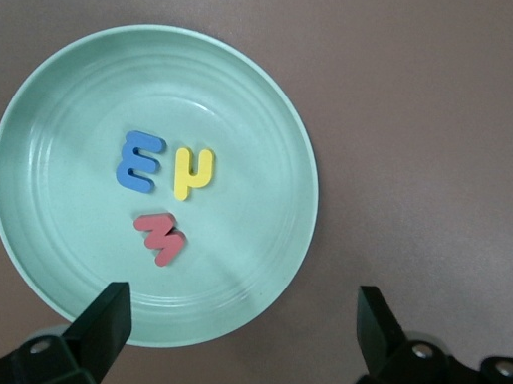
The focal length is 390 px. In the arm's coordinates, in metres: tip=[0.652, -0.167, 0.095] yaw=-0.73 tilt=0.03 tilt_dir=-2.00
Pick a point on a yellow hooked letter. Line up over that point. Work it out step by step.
Yellow hooked letter: pixel (192, 174)
Spot straight below the gripper: (252, 235)
Error right in the picture ≈ -0.037 m
Error up in the picture ≈ 0.042 m
Picture right, in the arm's axes = (cos(yaw), sin(yaw)) = (cos(-0.73), sin(-0.73)) = (0.745, -0.667)
Picture up, in the arm's axes = (-sin(yaw), cos(yaw)) = (0.667, 0.745)
Move = error right × picture right + error up × picture up = -0.037 × (0.745, -0.667) + 0.042 × (0.667, 0.745) = (0.000, 0.056) m
New position = tip + move = (0.652, -0.167) + (0.000, 0.056) = (0.652, -0.111) m
Length of the move = √(0.000² + 0.056²) = 0.056 m
Lined up already (within 0.02 m)? 0.056 ≥ 0.02, so no
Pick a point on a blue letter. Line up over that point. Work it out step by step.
Blue letter: pixel (139, 160)
Spot straight below the gripper: (252, 235)
Error right in the picture ≈ -0.071 m
Error up in the picture ≈ 0.052 m
Picture right, in the arm's axes = (cos(yaw), sin(yaw)) = (cos(-0.73), sin(-0.73)) = (0.745, -0.667)
Picture up, in the arm's axes = (-sin(yaw), cos(yaw)) = (0.667, 0.745)
Move = error right × picture right + error up × picture up = -0.071 × (0.745, -0.667) + 0.052 × (0.667, 0.745) = (-0.018, 0.086) m
New position = tip + move = (0.652, -0.167) + (-0.018, 0.086) = (0.634, -0.081) m
Length of the move = √((-0.018)² + 0.086²) = 0.088 m
Lined up already (within 0.02 m)? 0.088 ≥ 0.02, so no
